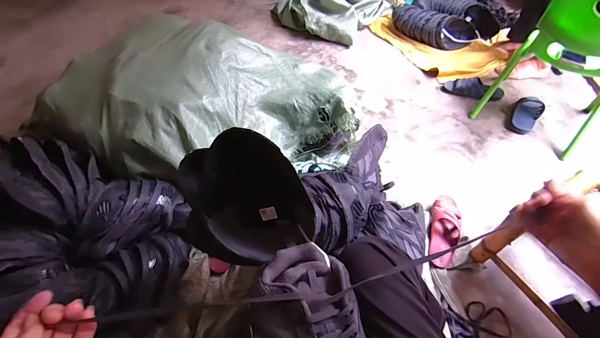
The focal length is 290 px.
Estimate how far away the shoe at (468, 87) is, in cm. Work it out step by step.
Edges: (443, 83), (503, 96)
Real size parallel to the image plane ≈ 27.2 cm
Size in pixels = √((503 − 443)² + (96 − 83)²) = 61 px
Distance = focal length × real size ÷ size in pixels = 290 × 27.2 ÷ 61 = 129.3 cm
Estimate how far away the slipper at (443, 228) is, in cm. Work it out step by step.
Edges: (446, 195), (444, 268)
Real size parallel to the image plane ≈ 21.9 cm
Size in pixels = √((446 − 444)² + (268 − 195)²) = 73 px
Distance = focal length × real size ÷ size in pixels = 290 × 21.9 ÷ 73 = 87.0 cm
